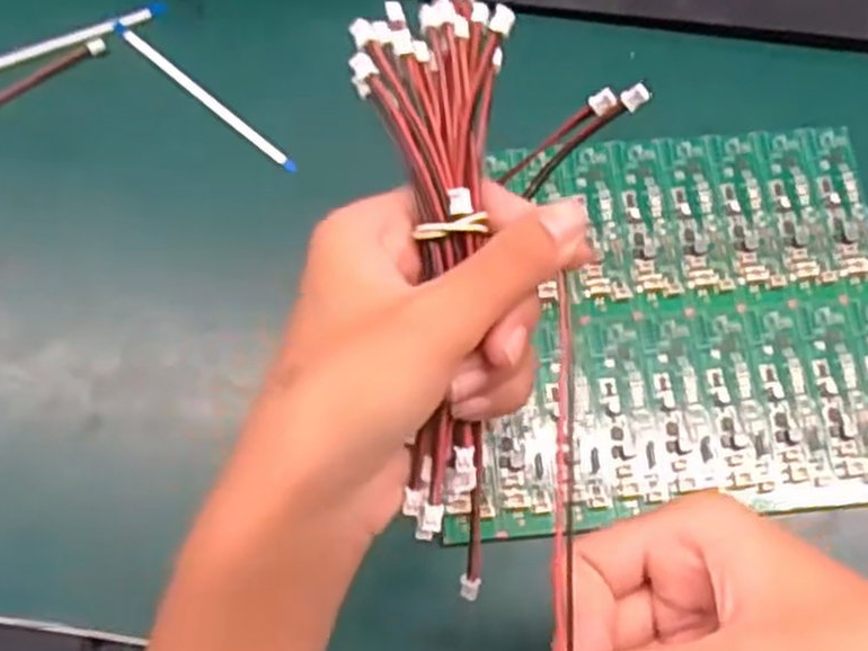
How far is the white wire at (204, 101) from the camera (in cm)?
41.3
